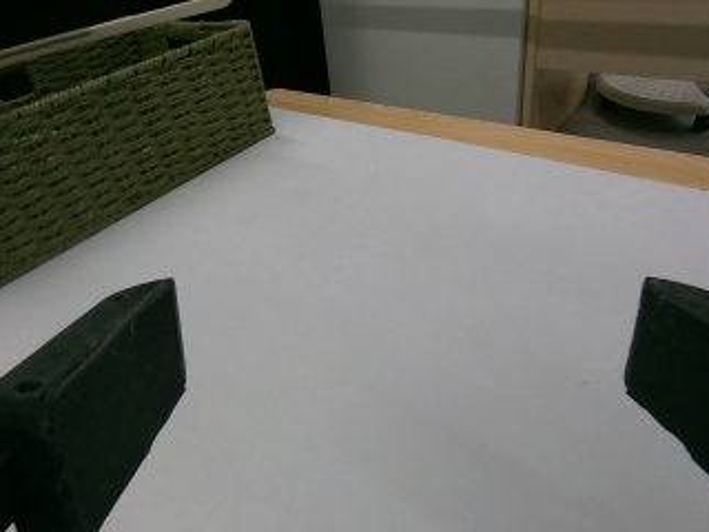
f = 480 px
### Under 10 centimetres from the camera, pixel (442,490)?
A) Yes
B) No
B

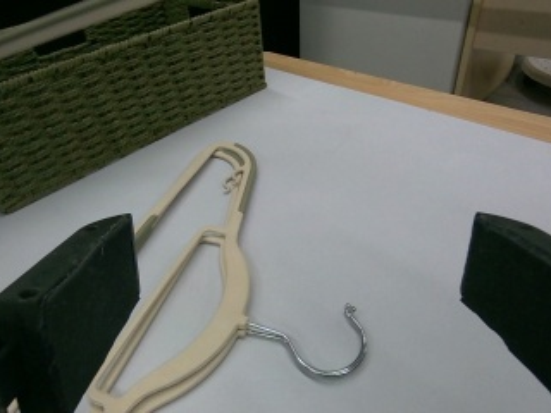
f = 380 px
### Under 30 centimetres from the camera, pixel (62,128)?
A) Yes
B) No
B

